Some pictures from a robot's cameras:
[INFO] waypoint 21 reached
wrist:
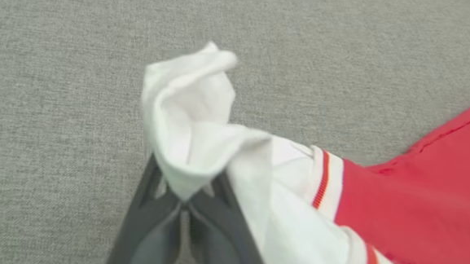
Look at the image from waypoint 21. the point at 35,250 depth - 14.6 cm.
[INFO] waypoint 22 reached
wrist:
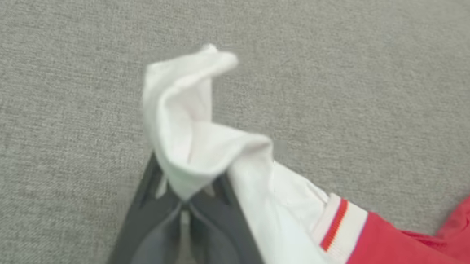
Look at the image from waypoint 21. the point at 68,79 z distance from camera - 19.5 cm.
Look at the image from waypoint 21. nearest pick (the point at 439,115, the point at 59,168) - The point at 59,168.
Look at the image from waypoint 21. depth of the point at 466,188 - 23.3 cm.
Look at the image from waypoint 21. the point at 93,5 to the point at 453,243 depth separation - 4.3 cm.
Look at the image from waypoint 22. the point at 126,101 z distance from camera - 18.0 cm.
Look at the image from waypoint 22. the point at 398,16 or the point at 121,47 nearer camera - The point at 121,47.
